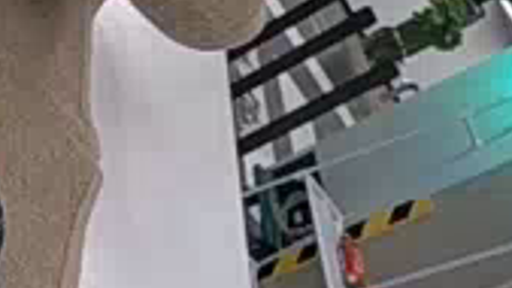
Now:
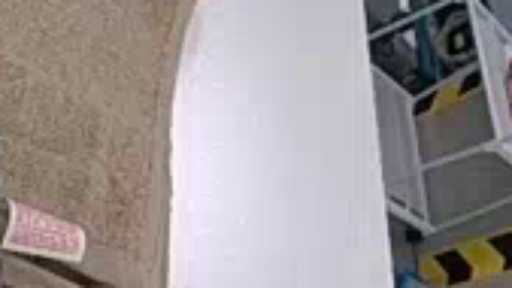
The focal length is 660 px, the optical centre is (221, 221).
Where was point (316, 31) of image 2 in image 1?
[197, 119]
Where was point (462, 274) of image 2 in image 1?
out of view
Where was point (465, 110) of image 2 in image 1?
[301, 277]
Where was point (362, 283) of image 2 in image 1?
out of view
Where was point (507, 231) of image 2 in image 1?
out of view
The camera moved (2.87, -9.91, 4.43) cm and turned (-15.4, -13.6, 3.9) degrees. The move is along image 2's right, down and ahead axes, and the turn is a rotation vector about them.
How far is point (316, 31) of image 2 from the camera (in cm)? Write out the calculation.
In image 1: (197, 119)
Lens distortion: small
With the camera's turn undone = (197, 119) rotated by (15.4, 13.6, -3.9) degrees = (347, -84)
Parallax in y = -84 - 31 = -115 px
Pixels from centre = -84 - 221 = -305 px
Depth = (focal length * move down - pixels from centre * move ahead) / parallax = (660 * (-9.91) - (-305) * 4.43) / (-115) = (-6540.6 - (-1351.15)) / (-115) = -5189.45 / (-115) = 45.1 cm
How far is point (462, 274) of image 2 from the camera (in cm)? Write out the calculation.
In image 1: out of view, so can't triangulate
Depth by eye ≈ 211.3 cm
